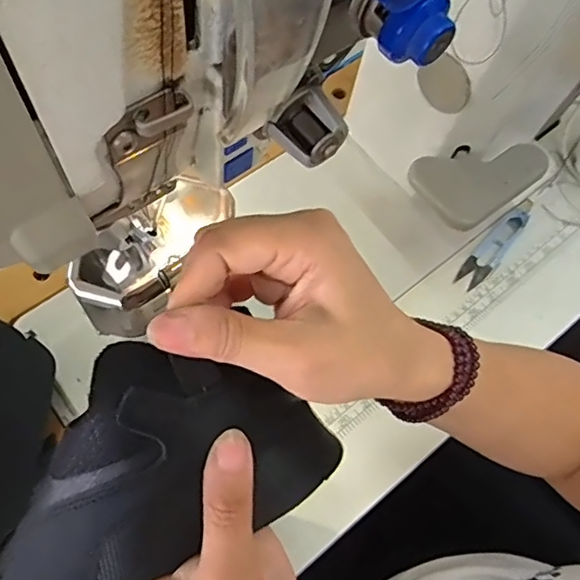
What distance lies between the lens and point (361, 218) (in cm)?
51.6

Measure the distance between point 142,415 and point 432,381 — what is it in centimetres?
11.6

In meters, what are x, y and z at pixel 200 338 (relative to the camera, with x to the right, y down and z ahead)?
(-0.031, 0.017, 0.193)

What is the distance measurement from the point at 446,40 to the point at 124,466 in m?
0.174

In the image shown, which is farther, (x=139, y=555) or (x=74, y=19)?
(x=139, y=555)

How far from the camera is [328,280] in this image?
20.1cm

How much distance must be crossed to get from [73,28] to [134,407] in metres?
0.127

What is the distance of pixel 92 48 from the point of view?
5.14 inches

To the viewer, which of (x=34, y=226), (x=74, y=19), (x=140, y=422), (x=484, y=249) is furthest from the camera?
(x=484, y=249)

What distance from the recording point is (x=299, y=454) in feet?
0.878

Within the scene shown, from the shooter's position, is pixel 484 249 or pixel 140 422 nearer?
pixel 140 422

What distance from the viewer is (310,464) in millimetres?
271

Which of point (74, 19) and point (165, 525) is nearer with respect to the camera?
point (74, 19)

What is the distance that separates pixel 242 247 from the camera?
195mm

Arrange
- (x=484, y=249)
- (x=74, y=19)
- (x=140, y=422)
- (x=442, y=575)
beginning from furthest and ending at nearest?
(x=484, y=249)
(x=442, y=575)
(x=140, y=422)
(x=74, y=19)

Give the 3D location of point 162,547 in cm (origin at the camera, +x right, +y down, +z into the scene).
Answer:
(-4.8, 9.8, 21.3)

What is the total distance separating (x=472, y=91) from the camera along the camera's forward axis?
40.6cm

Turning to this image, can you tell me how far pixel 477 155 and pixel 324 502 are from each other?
0.300 meters

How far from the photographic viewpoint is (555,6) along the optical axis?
331 millimetres

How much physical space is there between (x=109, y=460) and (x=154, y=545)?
40 mm

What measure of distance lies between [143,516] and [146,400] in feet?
0.156

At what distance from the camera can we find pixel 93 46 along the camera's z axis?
130 millimetres

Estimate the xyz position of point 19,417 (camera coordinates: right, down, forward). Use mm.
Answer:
(-205, 97, 422)
